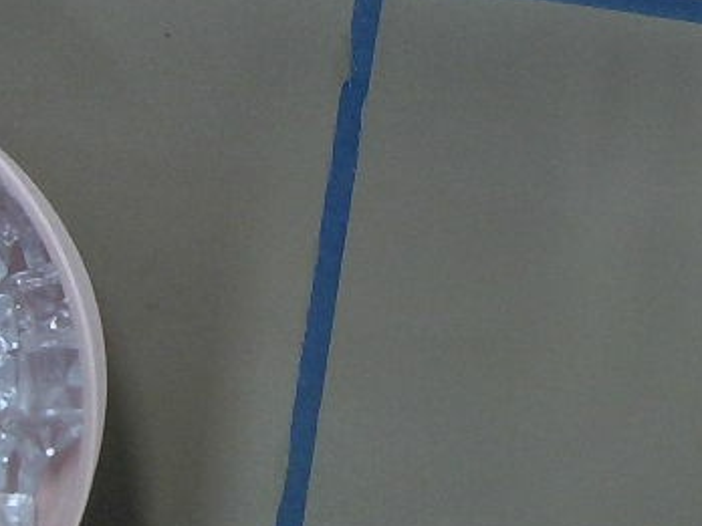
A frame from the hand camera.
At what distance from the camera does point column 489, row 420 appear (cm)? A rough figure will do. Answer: 36
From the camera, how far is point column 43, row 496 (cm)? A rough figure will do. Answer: 31
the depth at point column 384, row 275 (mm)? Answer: 351
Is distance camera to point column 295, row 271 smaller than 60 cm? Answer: Yes.
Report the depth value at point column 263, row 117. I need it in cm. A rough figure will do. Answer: 35
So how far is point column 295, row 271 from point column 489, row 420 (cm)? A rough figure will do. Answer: 9
